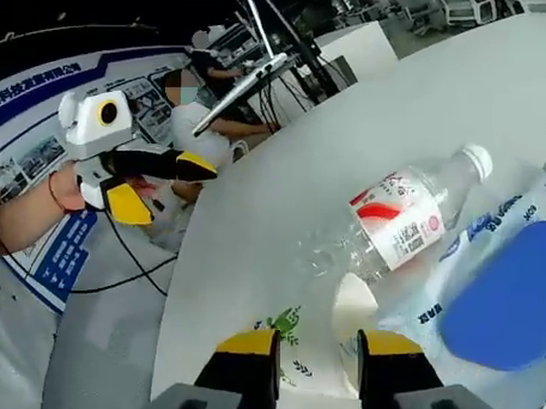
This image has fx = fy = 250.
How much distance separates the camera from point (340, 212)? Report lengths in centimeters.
26
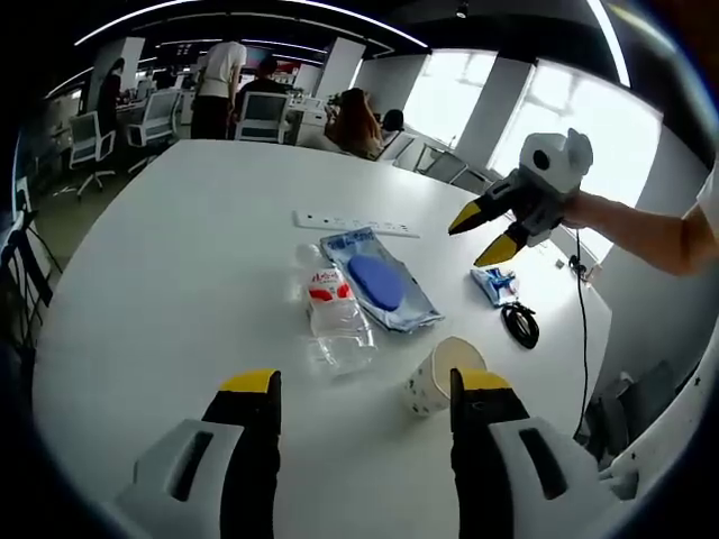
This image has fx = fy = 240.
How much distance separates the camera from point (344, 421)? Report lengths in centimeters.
20
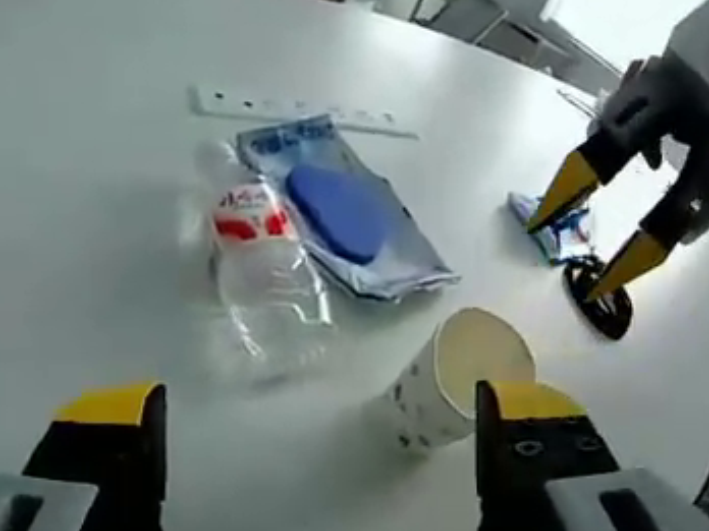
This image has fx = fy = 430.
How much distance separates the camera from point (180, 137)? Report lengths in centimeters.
36
